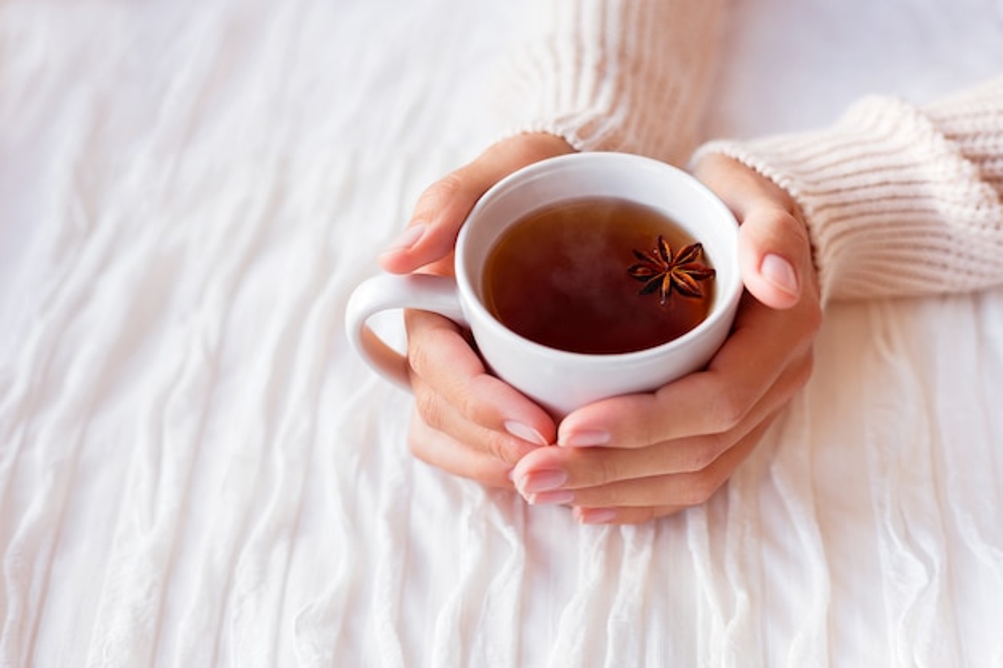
How wide is the mug rim where the fingers would close on it? Tell me briefly.
Answer:
Somewhere near 89 millimetres.
From end to end, how long is the white ceramic mug? Tell me briefly.
Answer:
128 millimetres or so.
Tell me the distance from the camera to the white ceramic mug. Tell me briefly.
Answer:
Close to 480 millimetres.
